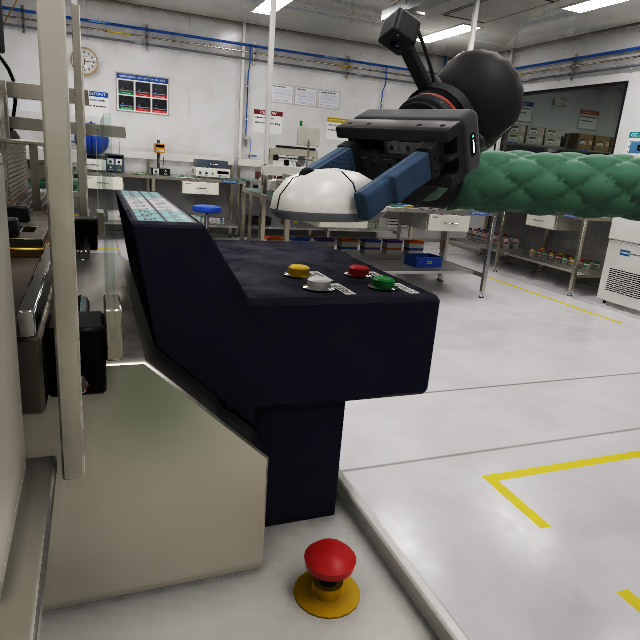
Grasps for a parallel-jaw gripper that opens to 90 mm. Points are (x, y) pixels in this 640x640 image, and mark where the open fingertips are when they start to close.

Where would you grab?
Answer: [[281, 606], [369, 562]]

